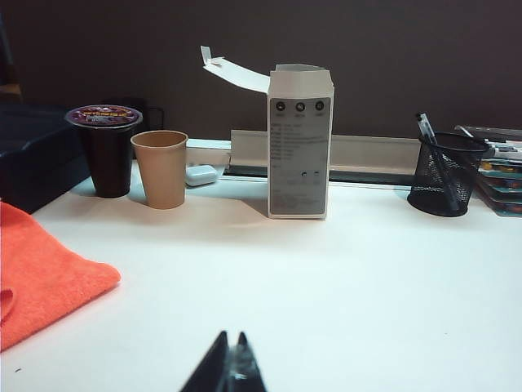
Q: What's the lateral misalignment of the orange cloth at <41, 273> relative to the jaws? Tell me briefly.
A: Around 20.9 centimeters left.
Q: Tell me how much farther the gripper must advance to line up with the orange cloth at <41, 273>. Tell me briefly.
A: Roughly 20.9 centimeters.
